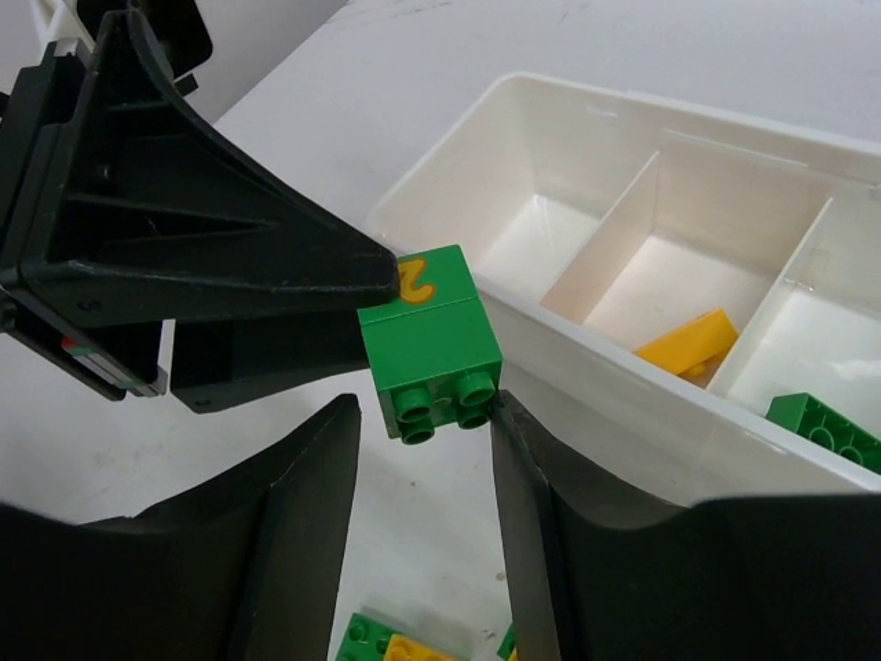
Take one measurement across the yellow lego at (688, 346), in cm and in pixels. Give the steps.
Real span ≈ 2.5 cm
Endpoints: (678, 327), (701, 372)
Apparent span = √((701 − 678)² + (372 − 327)²) = 51 px
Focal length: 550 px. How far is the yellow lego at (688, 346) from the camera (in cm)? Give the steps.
Distance = focal length × real span ÷ apparent span = 550 × 2.5 ÷ 51 = 27.0 cm
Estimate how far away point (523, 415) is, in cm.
12.4
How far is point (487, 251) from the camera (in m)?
0.378
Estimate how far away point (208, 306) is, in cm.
13.4
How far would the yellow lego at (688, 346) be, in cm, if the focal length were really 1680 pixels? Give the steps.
Distance = focal length × real span ÷ apparent span = 1680 × 2.5 ÷ 51 = 82.4 cm
